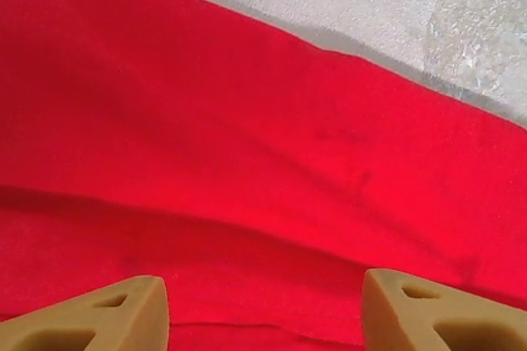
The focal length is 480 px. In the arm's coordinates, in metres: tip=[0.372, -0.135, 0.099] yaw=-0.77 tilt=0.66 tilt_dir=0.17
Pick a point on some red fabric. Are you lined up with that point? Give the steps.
Red fabric: pixel (84, 127)
Going straight down, the gripper lands at: (163, 230)
Error right in the image ≈ -0.027 m
Error up in the image ≈ 0.035 m
Image right, in the arm's axes = (cos(yaw), sin(yaw)) = (cos(-0.77), sin(-0.77)) = (0.718, -0.696)
Image up, in the arm's axes = (-sin(yaw), cos(yaw)) = (0.696, 0.718)
Move = error right × image right + error up × image up = -0.027 × (0.718, -0.696) + 0.035 × (0.696, 0.718) = (0.005, 0.044) m
New position = tip + move = (0.372, -0.135) + (0.005, 0.044) = (0.377, -0.091) m
Distance to move = √(0.005² + 0.044²) = 0.044 m
Lined up (within 0.02 m)? 0.044 ≥ 0.02, so no
